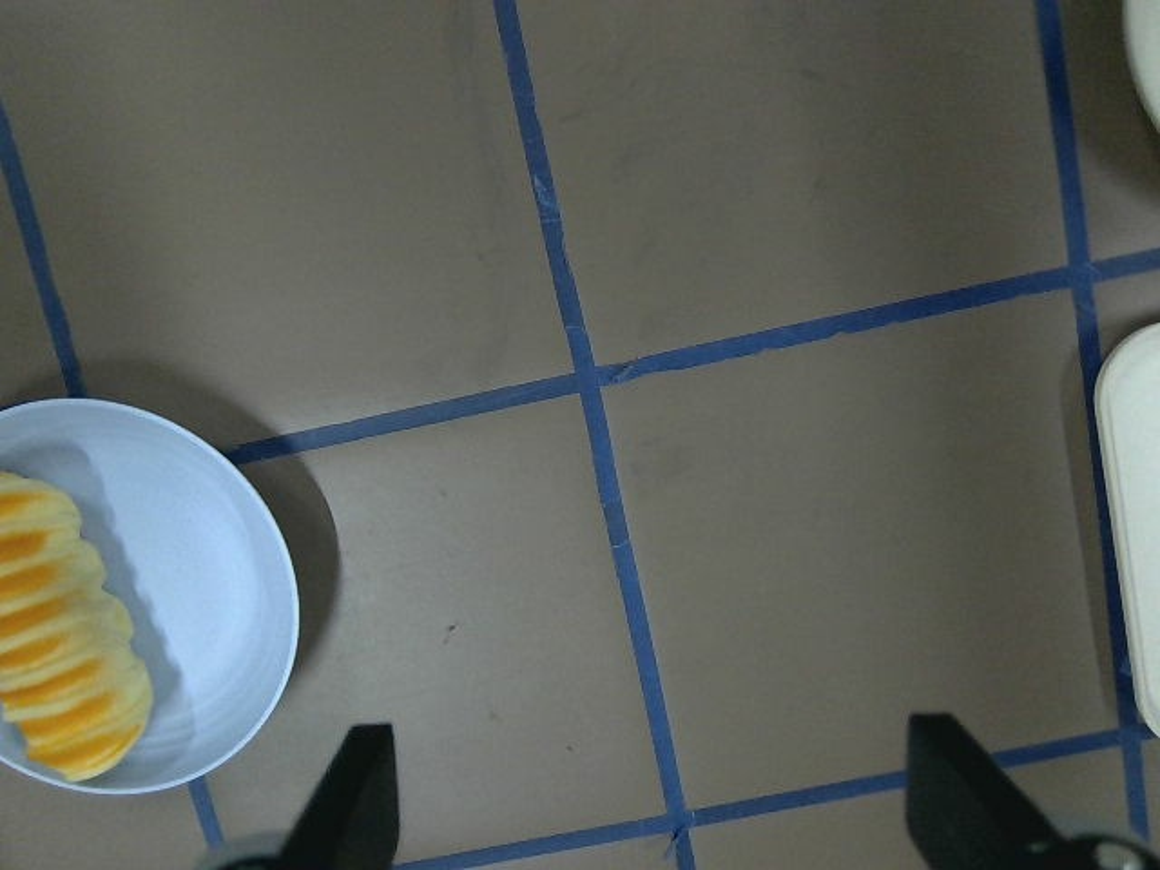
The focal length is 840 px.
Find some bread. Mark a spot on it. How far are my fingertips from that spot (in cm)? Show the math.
Where the fingertips would meet: at (645, 738), depth: about 16.0 cm
Bread: at (75, 680), depth: about 39.2 cm
Forward = object depth - fingertip depth = 39.2 - 16.0 = 23.2 cm
Right of the fingertips: about -24.9 cm
Down from the fingertips: about 5.7 cm
Distance = sqrt(forward^2 + right^2 + down^2) = sqrt(23.2^2 + (-24.9)^2 + 5.7^2) = 34.5 cm
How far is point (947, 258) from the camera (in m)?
0.396
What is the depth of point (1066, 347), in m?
0.402
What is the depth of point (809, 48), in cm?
38.2
